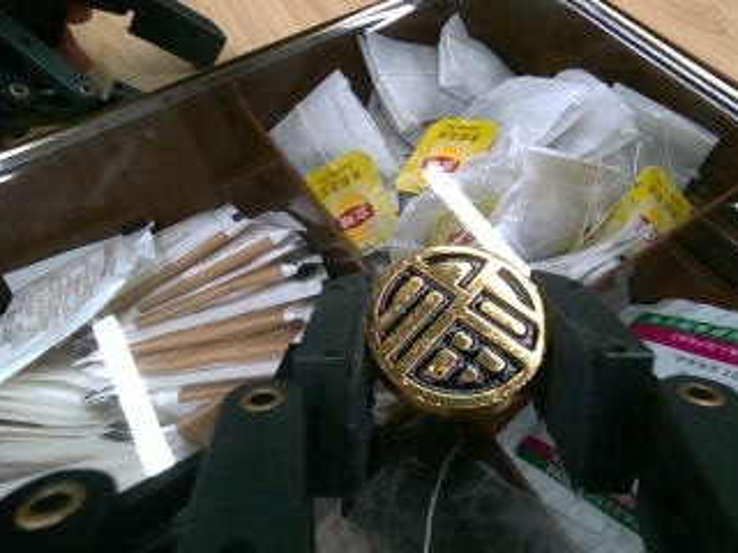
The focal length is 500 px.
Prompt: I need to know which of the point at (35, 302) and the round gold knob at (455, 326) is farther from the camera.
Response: The point at (35, 302), it's more distant.

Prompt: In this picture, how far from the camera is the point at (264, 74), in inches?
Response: That's 7in.

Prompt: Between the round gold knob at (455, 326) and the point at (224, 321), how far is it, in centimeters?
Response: About 7cm.

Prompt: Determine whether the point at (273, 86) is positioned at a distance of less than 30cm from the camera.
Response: Yes.

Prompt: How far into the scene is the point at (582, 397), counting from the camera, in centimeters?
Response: Looks like 7cm.

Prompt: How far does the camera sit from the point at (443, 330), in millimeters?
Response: That's 89mm.

